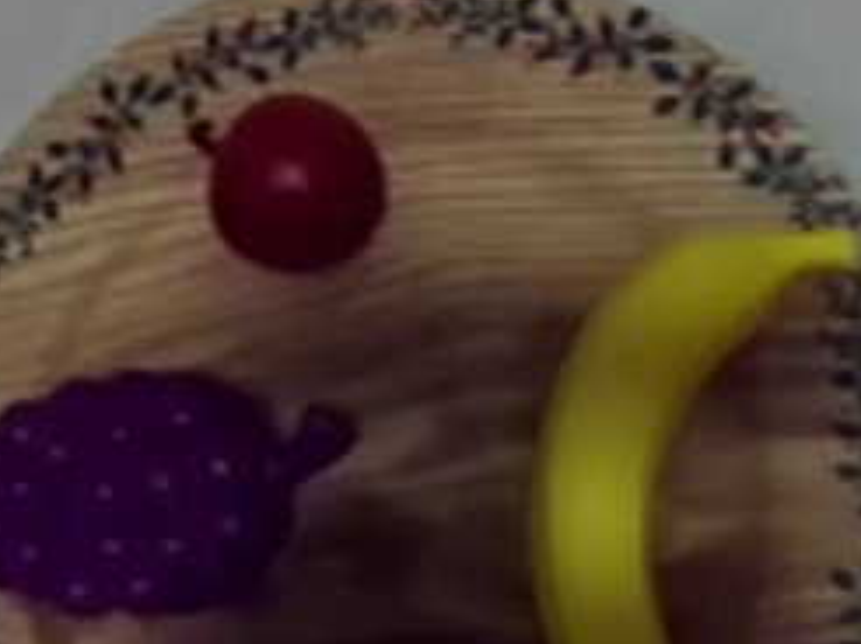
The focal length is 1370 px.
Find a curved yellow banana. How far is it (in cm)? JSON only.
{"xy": [621, 495], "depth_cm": 32.9}
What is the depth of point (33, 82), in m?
0.37
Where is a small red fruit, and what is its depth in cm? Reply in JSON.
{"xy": [295, 180], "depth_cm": 33.2}
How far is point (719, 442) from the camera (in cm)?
36.3
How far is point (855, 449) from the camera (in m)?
0.36
